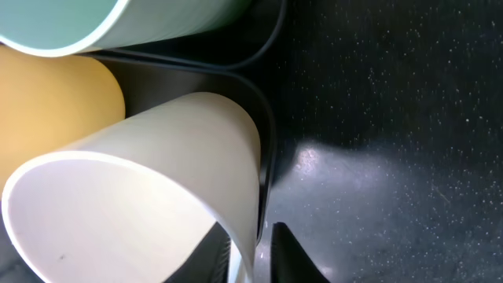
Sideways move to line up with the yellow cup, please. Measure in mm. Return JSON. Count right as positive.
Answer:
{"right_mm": -90}
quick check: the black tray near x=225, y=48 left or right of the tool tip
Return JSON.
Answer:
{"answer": "left"}
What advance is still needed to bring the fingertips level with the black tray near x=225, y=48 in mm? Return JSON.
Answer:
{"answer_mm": 73}
